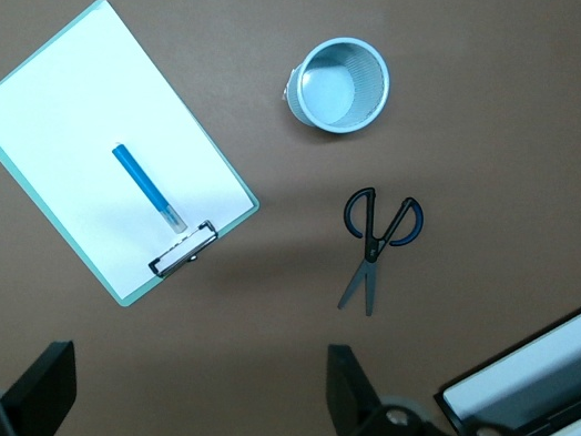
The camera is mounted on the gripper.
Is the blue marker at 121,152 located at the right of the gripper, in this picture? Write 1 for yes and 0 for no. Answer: 0
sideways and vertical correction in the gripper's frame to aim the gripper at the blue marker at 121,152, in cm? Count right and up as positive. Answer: -11.8, 7.5
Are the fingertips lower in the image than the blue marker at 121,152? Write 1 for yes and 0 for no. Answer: 1
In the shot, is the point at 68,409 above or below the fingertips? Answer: below
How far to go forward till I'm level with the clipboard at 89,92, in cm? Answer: 36.6
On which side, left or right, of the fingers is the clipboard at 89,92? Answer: left
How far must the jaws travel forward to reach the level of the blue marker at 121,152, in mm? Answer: 355
